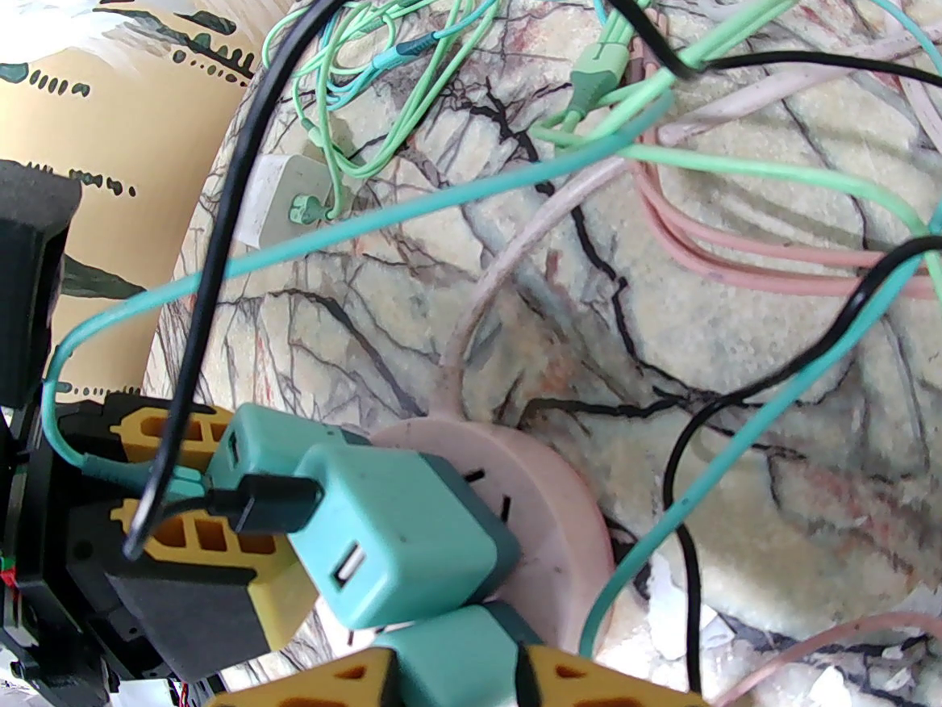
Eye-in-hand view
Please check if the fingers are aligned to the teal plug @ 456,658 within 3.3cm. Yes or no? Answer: Yes.
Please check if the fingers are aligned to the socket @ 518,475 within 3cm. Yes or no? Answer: Yes.
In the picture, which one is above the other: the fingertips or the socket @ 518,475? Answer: The socket @ 518,475.
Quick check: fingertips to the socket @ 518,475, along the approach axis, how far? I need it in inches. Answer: ~1.9in.
